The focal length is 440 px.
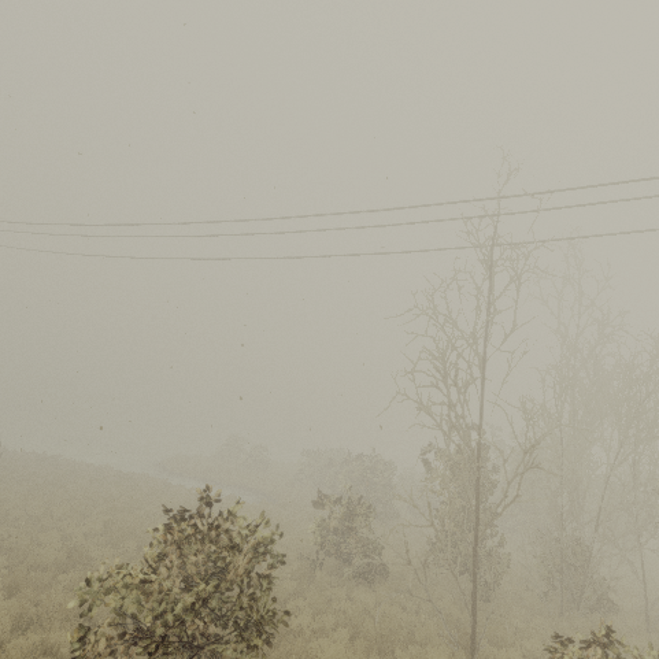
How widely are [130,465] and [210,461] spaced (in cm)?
688

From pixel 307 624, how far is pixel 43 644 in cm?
506

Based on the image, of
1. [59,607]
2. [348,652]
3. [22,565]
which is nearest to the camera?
[348,652]

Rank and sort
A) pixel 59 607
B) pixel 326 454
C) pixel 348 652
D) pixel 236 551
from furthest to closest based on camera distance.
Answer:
pixel 326 454 → pixel 59 607 → pixel 348 652 → pixel 236 551

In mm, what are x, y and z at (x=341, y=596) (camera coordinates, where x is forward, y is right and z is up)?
(12735, 441, -7253)

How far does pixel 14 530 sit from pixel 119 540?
335cm

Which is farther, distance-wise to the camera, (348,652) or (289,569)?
(289,569)

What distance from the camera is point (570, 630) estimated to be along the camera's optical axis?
40.2ft

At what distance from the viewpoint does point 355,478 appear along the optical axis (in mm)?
24561

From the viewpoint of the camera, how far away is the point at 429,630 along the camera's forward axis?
35.3 feet

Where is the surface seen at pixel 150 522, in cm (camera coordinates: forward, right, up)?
(1928, -712, -774)

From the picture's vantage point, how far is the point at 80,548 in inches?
529

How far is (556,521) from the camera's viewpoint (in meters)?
13.8

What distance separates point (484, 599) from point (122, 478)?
792 inches

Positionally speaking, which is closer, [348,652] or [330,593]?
[348,652]

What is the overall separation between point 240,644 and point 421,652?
5.44 m

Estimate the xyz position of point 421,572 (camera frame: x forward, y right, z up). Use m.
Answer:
(15.46, 3.22, -8.16)

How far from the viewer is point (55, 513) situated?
17.6m

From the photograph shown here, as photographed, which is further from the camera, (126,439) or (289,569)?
(126,439)

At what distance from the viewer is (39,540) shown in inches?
584
